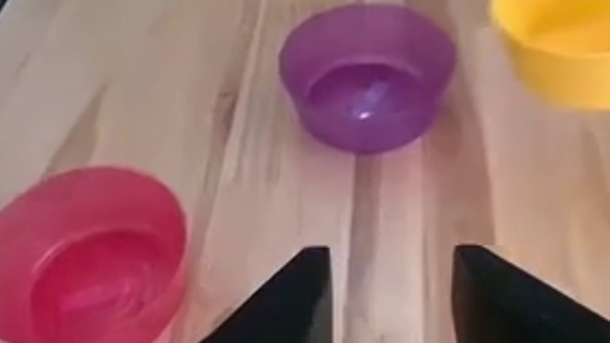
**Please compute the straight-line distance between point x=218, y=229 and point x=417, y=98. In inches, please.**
6.6 in.

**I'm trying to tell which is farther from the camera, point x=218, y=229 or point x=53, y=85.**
Point x=53, y=85.

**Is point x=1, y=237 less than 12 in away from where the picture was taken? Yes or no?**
No.

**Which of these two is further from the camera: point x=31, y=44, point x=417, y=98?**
Point x=31, y=44.

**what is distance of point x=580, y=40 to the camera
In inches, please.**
16.5 in.

